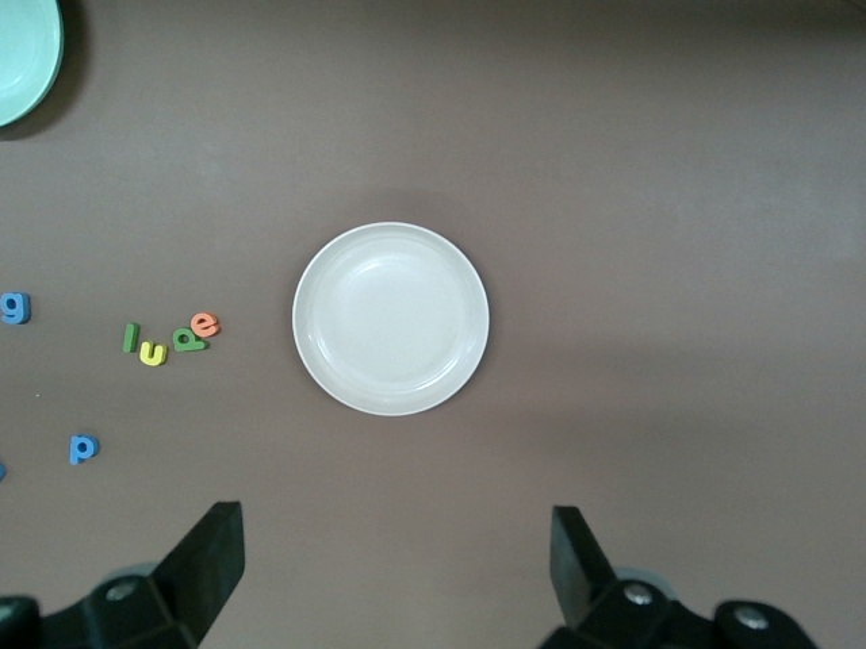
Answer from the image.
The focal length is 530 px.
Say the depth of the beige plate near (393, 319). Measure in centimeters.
55.1 cm
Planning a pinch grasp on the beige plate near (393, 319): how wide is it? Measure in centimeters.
20.1 cm
